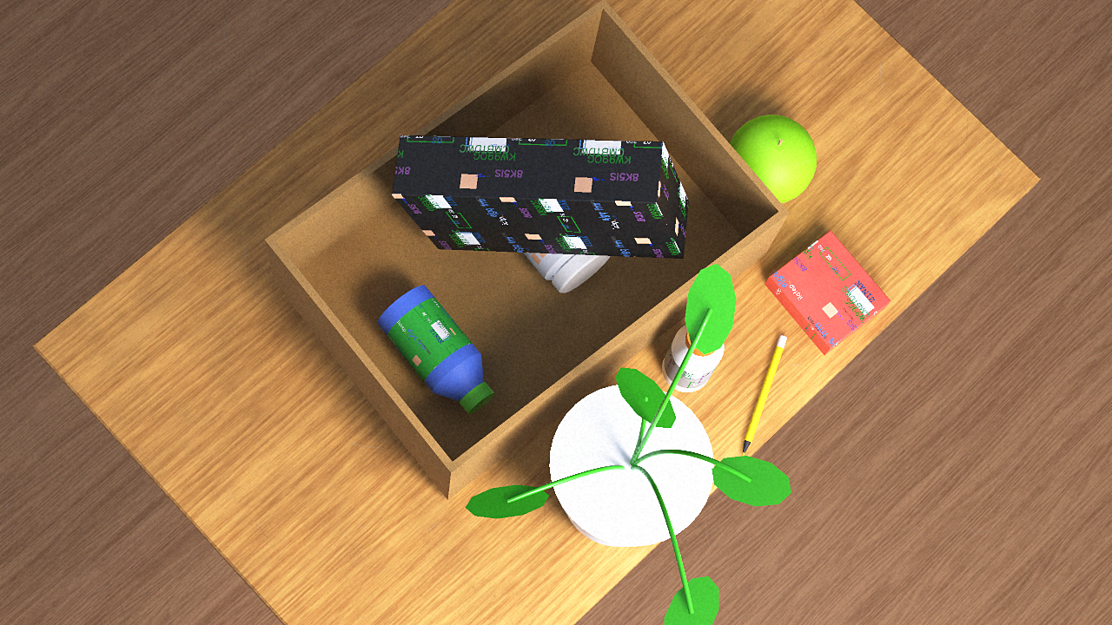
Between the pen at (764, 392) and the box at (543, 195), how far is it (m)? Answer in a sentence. The distance separating the box at (543, 195) and the pen at (764, 392) is roughly 0.32 meters.
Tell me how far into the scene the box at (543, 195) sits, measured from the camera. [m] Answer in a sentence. In this image, the depth of the box at (543, 195) is roughly 1.56 meters.
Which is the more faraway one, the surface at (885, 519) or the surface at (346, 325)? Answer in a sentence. Of the pair the surface at (885, 519) and the surface at (346, 325), the one farther out is the surface at (885, 519).
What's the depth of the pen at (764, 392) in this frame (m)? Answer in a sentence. The camera is separated from the pen at (764, 392) by 1.74 meters.
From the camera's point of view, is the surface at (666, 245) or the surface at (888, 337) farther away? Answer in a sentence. From the camera's viewpoint, the farther of the surface at (888, 337) and the surface at (666, 245) is the surface at (888, 337).
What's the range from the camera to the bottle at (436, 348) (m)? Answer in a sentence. Seen from the camera, the bottle at (436, 348) lies at a depth of 1.68 meters.
